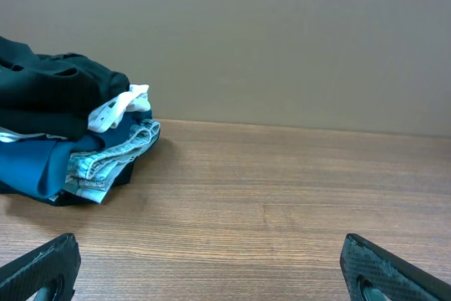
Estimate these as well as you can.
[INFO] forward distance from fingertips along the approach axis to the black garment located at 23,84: 189 mm
